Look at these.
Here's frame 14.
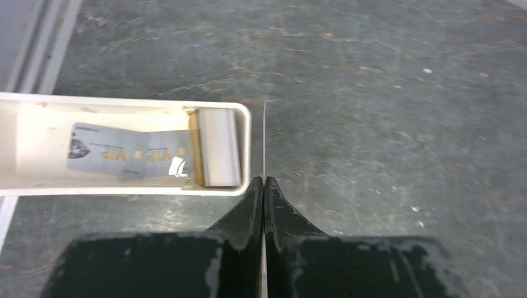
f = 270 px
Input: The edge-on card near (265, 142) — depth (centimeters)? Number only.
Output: 35.2
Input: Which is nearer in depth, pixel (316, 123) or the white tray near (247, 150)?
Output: white tray near (247, 150)
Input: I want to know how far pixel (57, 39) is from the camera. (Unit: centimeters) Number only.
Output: 31.2
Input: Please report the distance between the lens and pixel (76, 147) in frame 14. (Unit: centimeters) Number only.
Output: 30.9
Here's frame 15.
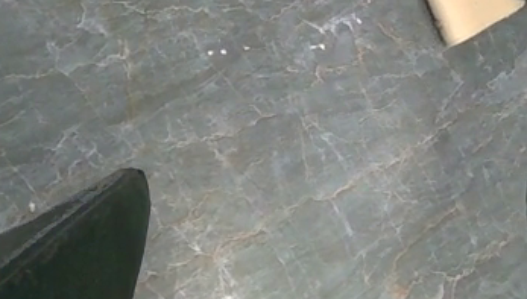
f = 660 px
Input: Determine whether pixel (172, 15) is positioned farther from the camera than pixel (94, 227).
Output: Yes
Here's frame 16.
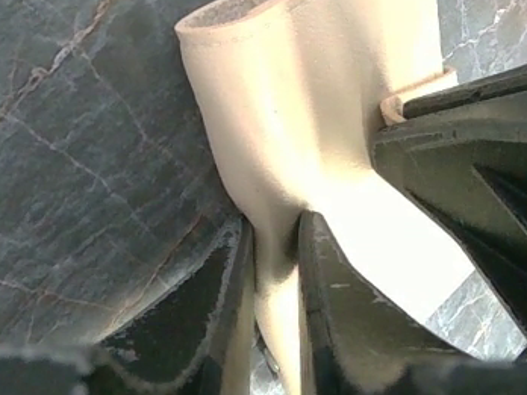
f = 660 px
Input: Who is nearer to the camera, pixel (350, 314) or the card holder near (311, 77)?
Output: pixel (350, 314)
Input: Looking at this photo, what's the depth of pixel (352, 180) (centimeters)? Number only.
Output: 15.4
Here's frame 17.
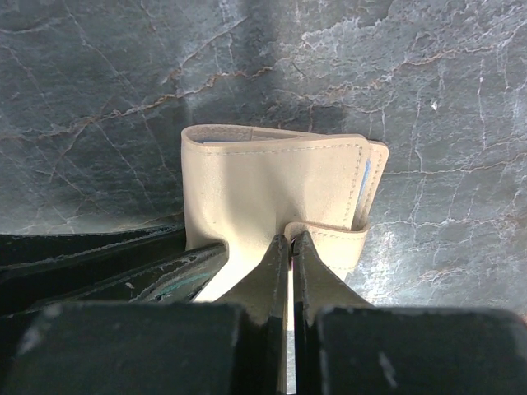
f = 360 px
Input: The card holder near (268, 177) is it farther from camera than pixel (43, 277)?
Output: Yes
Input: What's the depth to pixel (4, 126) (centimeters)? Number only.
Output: 13.1
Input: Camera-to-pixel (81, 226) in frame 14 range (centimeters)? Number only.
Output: 31.6
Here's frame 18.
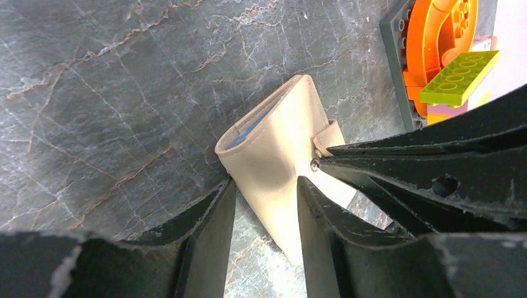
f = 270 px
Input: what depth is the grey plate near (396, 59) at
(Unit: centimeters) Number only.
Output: 23.5
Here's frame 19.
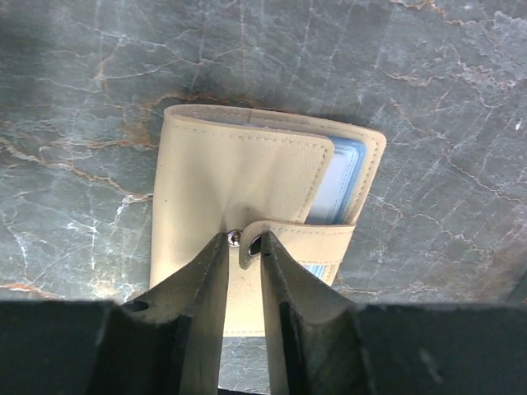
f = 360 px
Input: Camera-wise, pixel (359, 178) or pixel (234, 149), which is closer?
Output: pixel (234, 149)
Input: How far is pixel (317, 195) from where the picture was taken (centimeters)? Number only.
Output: 15.1
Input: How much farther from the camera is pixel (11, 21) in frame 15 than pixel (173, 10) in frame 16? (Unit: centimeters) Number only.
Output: 19.3
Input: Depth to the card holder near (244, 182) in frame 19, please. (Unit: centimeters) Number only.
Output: 13.8
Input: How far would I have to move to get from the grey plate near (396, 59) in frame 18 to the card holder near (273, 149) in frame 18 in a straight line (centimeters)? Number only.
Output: 16.4
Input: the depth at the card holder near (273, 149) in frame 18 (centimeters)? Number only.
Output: 14.4
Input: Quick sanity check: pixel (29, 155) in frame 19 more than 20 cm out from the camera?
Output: No
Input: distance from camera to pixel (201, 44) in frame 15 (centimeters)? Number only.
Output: 35.3
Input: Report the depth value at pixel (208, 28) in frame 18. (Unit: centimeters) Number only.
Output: 12.9
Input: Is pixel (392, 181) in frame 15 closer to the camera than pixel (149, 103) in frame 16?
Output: No
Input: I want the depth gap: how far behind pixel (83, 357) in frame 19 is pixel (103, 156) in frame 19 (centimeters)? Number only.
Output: 10.0
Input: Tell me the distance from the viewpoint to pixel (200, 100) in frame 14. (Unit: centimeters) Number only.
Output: 33.9
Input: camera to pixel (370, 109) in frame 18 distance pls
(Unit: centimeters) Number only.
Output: 23.6
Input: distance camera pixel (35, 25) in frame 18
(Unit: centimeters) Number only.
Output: 9.0
